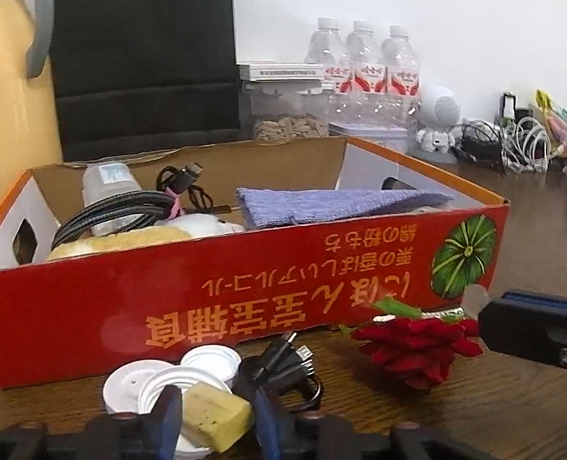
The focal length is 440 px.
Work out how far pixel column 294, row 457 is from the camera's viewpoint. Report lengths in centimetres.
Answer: 9.1 centimetres
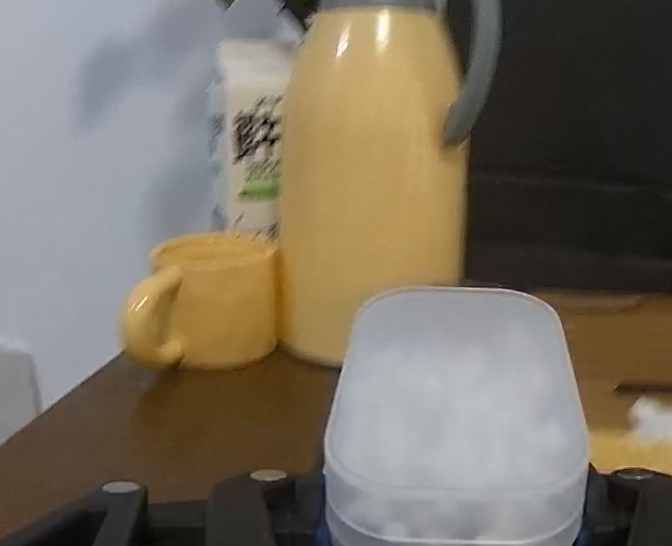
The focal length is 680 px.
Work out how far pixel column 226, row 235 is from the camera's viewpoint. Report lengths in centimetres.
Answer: 54.1 centimetres
